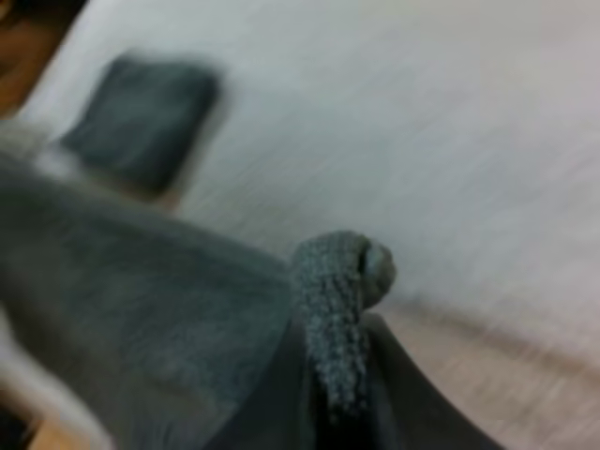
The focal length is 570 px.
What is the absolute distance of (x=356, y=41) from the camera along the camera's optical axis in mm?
510

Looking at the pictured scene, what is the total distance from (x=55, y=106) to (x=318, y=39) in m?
0.337

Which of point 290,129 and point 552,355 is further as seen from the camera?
point 290,129

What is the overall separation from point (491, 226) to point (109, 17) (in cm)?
54.7

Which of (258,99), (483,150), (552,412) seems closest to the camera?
(552,412)

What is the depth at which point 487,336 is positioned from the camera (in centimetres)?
36.3

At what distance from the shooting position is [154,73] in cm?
57.7

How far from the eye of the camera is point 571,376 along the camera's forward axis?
333 mm

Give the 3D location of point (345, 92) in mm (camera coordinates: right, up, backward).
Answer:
(33, 122, -492)

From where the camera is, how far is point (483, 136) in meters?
0.418

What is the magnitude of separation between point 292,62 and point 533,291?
0.999 feet

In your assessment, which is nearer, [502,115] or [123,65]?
[502,115]

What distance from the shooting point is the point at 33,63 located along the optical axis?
2606 mm

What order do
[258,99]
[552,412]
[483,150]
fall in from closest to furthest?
[552,412] → [483,150] → [258,99]

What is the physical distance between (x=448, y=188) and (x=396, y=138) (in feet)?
0.214

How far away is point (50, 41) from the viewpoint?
262.0 cm

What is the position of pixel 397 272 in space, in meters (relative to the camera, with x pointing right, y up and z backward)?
(0.065, -0.027, -0.406)

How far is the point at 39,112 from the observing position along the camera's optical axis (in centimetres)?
68.4

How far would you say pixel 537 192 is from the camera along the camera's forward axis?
1.260 ft

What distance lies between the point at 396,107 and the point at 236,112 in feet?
0.525

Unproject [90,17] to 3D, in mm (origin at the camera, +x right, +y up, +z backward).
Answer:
(-271, 271, -720)

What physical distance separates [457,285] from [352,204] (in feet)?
0.349
